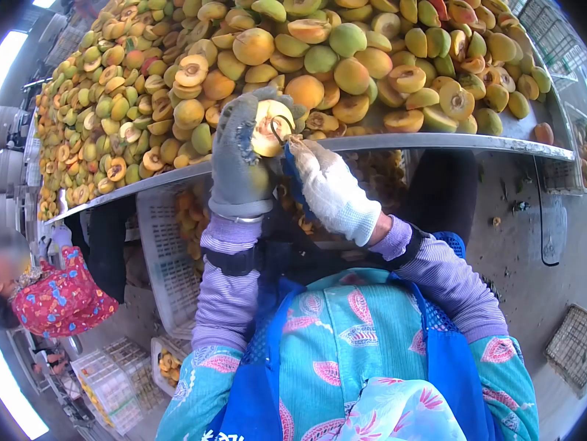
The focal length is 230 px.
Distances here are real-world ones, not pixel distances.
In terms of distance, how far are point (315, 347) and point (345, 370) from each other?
3.9 centimetres

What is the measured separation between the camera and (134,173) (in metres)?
0.459

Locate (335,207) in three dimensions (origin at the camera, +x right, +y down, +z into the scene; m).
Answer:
(0.041, -0.013, 0.219)

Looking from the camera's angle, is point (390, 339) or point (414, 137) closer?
point (390, 339)

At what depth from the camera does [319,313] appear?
0.761 feet

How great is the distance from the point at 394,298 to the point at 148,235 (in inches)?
29.78

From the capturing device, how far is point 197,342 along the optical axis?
0.254 metres

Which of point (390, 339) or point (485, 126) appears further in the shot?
point (485, 126)

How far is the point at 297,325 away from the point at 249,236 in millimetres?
119

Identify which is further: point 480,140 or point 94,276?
point 94,276

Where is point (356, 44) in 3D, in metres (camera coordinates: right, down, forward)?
(0.090, -0.253, 0.241)

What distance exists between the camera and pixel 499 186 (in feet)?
1.907

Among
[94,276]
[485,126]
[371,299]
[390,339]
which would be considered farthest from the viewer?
[94,276]

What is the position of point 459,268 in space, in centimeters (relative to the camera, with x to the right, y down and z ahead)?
(20.6, 5.8, 21.9)

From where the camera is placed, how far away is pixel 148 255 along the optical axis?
641mm

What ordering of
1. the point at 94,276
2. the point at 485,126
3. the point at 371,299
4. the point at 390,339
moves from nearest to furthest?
1. the point at 390,339
2. the point at 371,299
3. the point at 485,126
4. the point at 94,276

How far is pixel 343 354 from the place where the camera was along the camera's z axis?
0.190 metres

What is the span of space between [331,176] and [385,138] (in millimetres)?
140

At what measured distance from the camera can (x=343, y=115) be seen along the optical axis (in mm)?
318

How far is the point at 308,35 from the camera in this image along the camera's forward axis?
242mm

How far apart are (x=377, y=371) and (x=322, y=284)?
0.627 ft

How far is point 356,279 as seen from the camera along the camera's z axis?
33.3 cm

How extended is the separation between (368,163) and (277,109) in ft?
1.063
